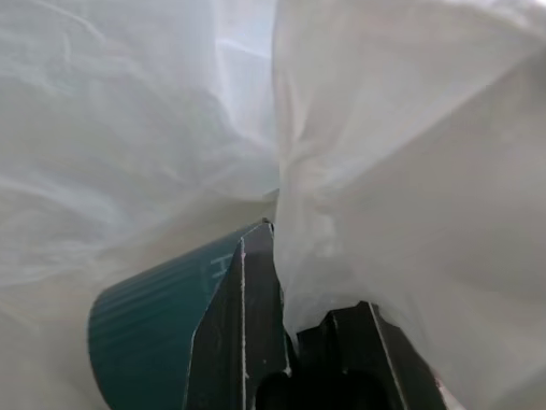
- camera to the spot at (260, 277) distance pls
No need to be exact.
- 7 cm
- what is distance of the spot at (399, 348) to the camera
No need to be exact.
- 6 cm
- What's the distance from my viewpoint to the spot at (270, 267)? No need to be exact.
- 7 cm
